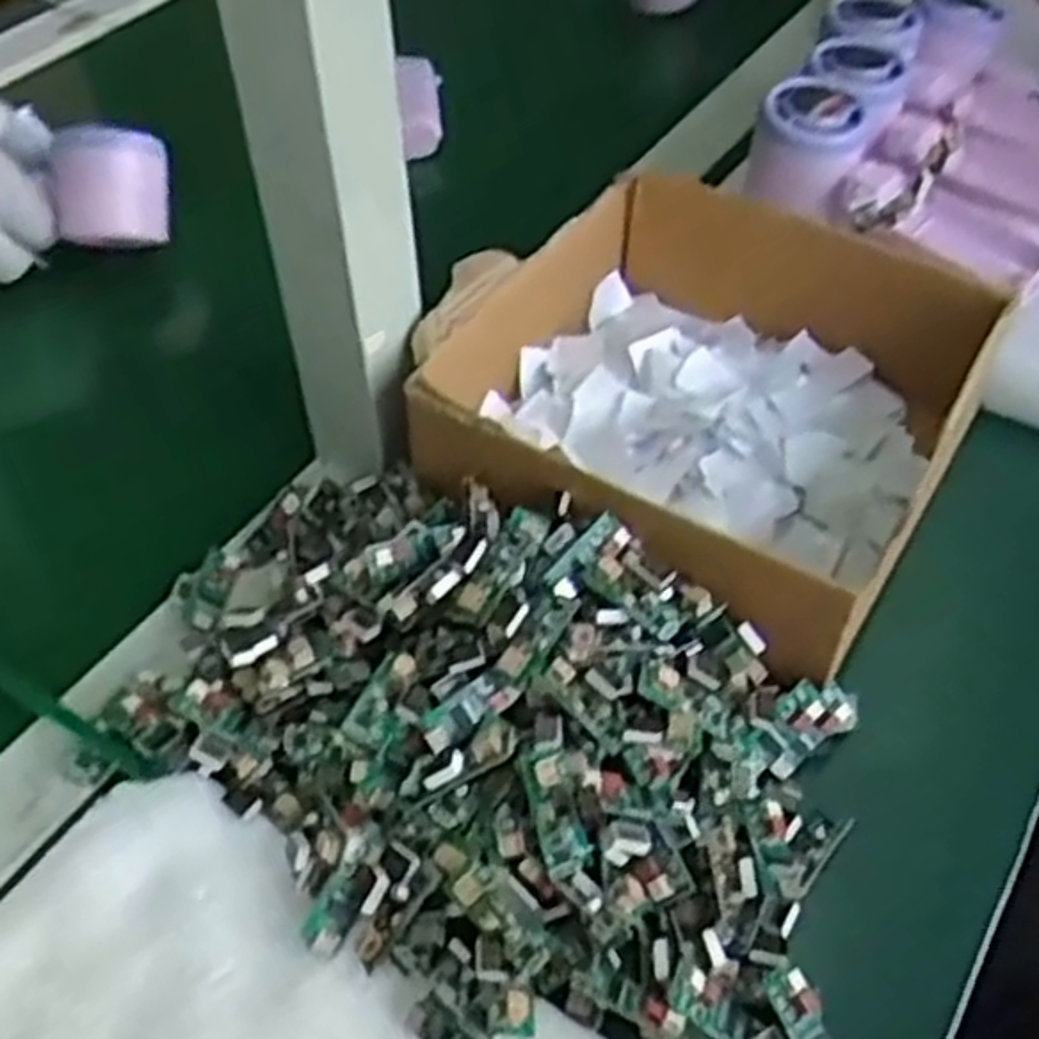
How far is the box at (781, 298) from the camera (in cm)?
50.3
